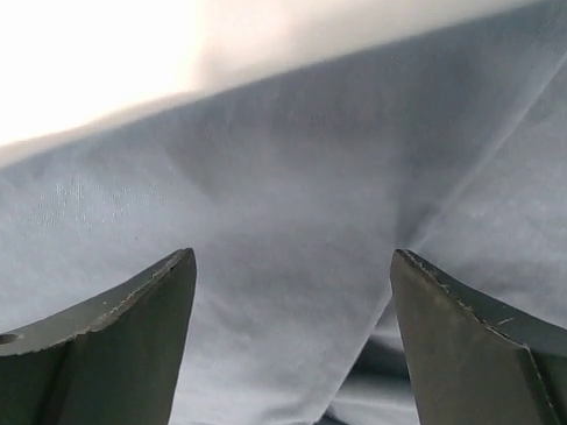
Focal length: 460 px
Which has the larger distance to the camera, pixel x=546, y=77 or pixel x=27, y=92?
pixel x=27, y=92

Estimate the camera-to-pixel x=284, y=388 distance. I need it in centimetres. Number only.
22.5

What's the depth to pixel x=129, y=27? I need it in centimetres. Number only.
16.0

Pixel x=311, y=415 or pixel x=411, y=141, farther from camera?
pixel x=311, y=415

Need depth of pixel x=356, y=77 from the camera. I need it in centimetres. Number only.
14.2

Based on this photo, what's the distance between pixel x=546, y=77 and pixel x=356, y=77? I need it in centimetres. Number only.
5.3

